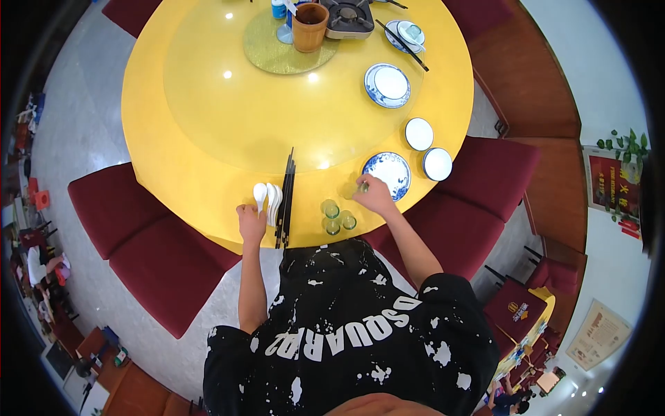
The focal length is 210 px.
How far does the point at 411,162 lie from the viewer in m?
0.70

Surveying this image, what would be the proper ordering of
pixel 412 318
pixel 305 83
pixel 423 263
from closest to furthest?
pixel 412 318
pixel 423 263
pixel 305 83

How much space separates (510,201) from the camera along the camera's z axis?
0.59m

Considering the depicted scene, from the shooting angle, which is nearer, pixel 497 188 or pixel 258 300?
pixel 258 300

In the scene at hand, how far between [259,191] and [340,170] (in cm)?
26.2

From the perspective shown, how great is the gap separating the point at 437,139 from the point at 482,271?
1995mm

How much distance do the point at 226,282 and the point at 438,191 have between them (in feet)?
5.49

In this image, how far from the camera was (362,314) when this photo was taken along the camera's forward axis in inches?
11.33

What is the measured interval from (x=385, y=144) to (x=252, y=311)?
624 mm

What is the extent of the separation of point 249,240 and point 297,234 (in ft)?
0.60

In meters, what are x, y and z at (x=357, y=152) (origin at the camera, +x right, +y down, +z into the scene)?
(0.085, -0.167, 0.660)

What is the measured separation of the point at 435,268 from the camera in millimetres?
444

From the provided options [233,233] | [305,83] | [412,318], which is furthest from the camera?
[233,233]

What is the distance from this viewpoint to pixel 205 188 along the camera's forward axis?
24.34 inches

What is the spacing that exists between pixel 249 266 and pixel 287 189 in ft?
0.86

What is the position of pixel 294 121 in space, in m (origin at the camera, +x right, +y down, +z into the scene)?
(-0.112, -0.259, 0.615)

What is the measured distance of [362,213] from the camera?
709 millimetres

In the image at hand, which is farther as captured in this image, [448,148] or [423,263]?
[448,148]

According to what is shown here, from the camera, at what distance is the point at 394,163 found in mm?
659

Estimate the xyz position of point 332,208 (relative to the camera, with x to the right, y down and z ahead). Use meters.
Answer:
(0.007, 0.008, 0.648)

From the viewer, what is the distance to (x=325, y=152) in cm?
64.9

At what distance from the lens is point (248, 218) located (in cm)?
56.6

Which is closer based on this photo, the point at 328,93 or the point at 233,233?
the point at 328,93
